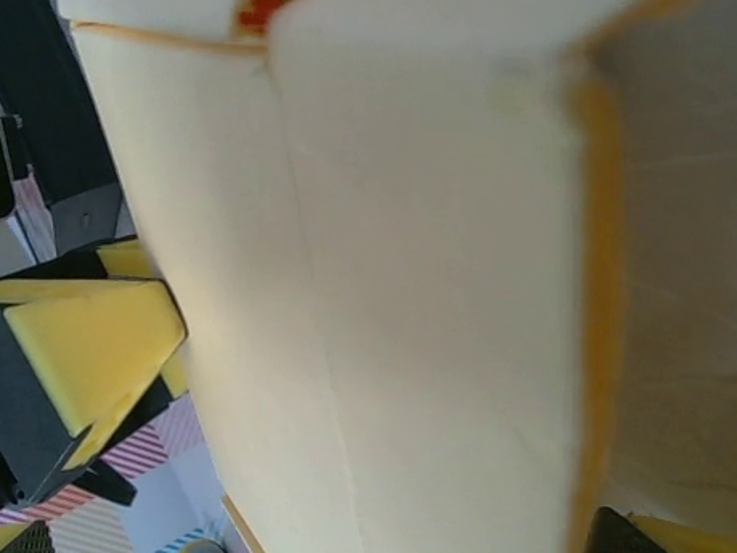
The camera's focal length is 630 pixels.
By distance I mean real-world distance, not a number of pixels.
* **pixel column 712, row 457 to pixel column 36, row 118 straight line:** 32.2 cm.
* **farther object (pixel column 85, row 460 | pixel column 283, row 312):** Pixel column 85, row 460.
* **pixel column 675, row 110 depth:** 7.8 cm.
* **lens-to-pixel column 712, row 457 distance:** 9.1 cm.
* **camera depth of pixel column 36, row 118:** 30.6 cm.
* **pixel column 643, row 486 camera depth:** 10.4 cm.
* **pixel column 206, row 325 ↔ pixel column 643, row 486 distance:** 10.0 cm.
